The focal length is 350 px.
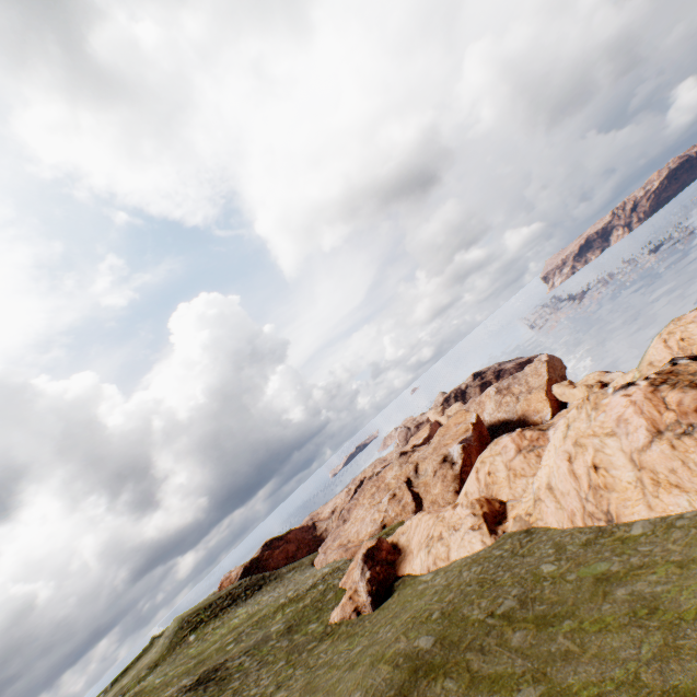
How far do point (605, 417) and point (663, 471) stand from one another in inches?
154

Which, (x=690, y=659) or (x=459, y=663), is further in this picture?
(x=459, y=663)

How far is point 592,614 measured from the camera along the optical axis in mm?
13077

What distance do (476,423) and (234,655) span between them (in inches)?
1861

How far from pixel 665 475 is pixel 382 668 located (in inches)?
654

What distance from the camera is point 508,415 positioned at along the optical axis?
72.5 m

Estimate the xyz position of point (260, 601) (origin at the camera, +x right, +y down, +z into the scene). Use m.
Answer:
(-12.33, 35.84, 49.56)

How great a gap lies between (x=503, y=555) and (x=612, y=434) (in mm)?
9747

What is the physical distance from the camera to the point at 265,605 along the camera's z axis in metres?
45.7

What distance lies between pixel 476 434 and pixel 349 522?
90.2 feet

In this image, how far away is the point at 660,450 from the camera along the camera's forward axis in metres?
18.1

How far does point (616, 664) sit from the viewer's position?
10.4 m

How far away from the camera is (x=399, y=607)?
77.4ft

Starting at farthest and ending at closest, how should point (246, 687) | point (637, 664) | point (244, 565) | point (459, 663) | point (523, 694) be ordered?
1. point (244, 565)
2. point (246, 687)
3. point (459, 663)
4. point (523, 694)
5. point (637, 664)

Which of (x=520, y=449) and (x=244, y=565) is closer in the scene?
(x=520, y=449)

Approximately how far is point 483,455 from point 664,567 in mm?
24452

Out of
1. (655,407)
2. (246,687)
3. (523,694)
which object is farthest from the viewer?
(246,687)

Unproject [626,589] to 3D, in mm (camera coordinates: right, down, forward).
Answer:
(10729, 9304, 13471)

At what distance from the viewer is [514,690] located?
11476 mm

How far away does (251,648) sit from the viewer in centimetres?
2983

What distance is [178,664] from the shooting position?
136 ft

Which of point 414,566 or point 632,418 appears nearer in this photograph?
point 632,418

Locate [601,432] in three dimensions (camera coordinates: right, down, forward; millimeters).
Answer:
(14876, 4987, 20539)
